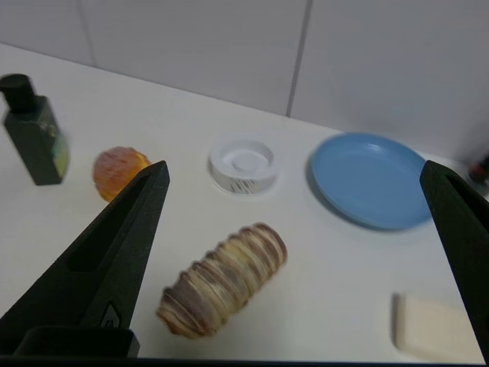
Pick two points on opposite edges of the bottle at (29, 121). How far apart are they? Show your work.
Physical size ≈ 13.5 cm
Edges: (3, 75), (62, 178)
Size in pixels = √((62 − 3)² + (178 − 75)²) = 119 px
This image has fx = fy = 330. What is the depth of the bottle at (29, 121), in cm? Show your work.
Distance from the camera = focal length × physical size ÷ size in pixels = 330 × 13.5 ÷ 119 = 37.4 cm
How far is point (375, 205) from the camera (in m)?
0.48
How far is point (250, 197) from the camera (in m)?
0.47
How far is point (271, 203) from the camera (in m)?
0.46
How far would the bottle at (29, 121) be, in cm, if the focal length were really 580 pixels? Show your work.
Distance from the camera = focal length × physical size ÷ size in pixels = 580 × 13.5 ÷ 119 = 65.8 cm
